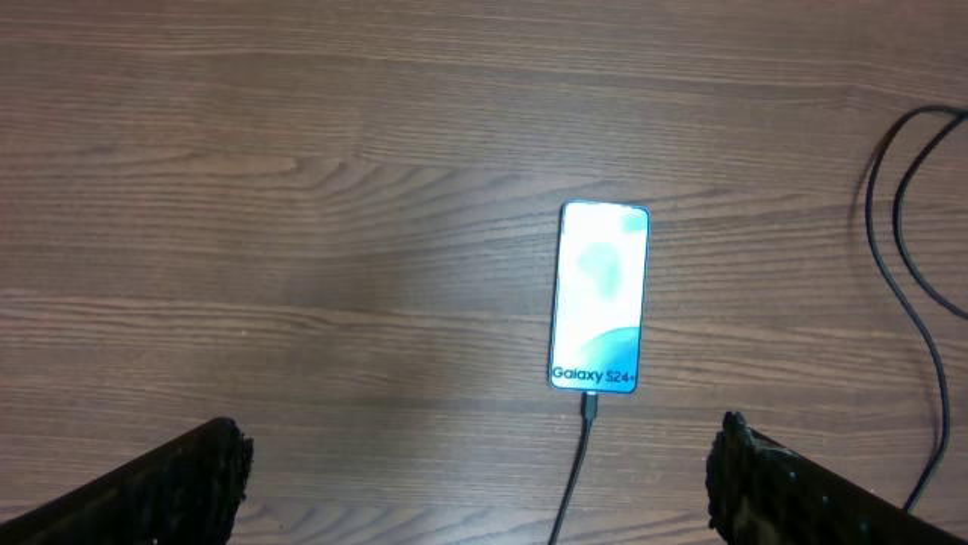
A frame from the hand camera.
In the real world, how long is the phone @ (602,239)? 15.8 cm.
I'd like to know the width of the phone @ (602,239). 7.4 cm.
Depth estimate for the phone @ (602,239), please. 41.3 cm.
